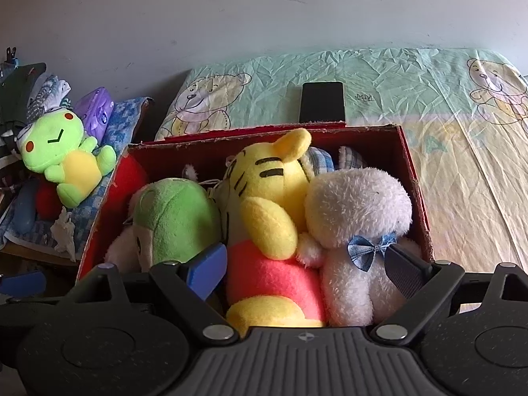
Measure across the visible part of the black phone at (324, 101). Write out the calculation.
Real size ≈ 7.2 cm
Edge pixels: (300, 102), (343, 101)
Apparent size = sqrt((343 - 300)^2 + (102 - 101)^2) = 43 px
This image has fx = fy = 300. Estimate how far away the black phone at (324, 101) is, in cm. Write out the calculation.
Depth = focal length * real size / apparent size = 300 * 7.2 / 43 = 50.2 cm
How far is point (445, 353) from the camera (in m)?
0.047
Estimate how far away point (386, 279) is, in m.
0.186
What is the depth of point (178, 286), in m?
0.075
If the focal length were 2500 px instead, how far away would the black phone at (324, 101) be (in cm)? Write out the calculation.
Depth = focal length * real size / apparent size = 2500 * 7.2 / 43 = 418.6 cm
